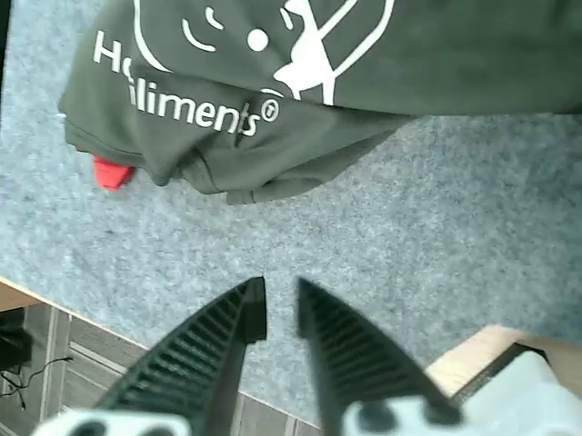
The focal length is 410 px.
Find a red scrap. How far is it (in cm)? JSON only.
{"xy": [110, 172], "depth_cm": 29.6}
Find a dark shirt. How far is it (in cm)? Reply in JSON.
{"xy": [273, 91], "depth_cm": 21.1}
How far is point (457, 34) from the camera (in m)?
0.179
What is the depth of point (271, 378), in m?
0.258
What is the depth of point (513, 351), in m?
0.200
